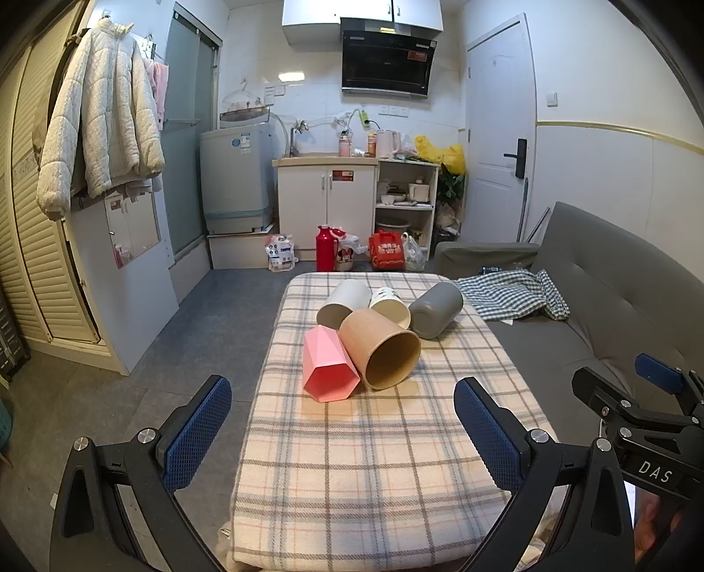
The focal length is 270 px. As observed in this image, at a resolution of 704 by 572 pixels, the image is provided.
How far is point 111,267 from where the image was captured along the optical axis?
84.8 centimetres

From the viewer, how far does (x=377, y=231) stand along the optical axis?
2.058 metres

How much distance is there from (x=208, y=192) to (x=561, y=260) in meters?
2.201

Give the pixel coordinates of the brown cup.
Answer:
[380,350]

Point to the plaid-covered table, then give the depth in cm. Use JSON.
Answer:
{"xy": [374, 484], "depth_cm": 22.9}

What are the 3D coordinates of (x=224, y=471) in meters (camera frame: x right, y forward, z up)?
(-0.361, 0.653, -0.521)

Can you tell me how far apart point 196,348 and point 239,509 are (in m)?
1.147

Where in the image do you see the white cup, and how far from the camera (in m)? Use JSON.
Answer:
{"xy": [345, 304], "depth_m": 0.411}

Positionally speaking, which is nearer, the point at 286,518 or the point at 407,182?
the point at 286,518

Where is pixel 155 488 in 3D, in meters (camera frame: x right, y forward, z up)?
(-0.047, 0.043, -0.047)

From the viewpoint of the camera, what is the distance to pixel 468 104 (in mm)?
1682

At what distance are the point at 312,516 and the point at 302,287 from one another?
0.475 metres

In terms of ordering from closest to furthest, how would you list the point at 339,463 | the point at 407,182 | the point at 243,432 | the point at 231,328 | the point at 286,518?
the point at 286,518 < the point at 339,463 < the point at 243,432 < the point at 231,328 < the point at 407,182

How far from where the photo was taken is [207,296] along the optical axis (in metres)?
1.610

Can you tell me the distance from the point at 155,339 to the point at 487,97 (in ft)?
8.957

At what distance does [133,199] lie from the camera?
945 mm

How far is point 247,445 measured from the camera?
263mm

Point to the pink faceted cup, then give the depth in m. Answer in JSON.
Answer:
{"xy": [328, 368], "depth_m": 0.305}

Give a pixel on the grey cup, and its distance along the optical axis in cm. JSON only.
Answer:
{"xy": [435, 310], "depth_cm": 41.7}

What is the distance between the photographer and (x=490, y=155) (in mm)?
1536

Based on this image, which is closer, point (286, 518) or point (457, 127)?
point (286, 518)

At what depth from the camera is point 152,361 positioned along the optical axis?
1053mm
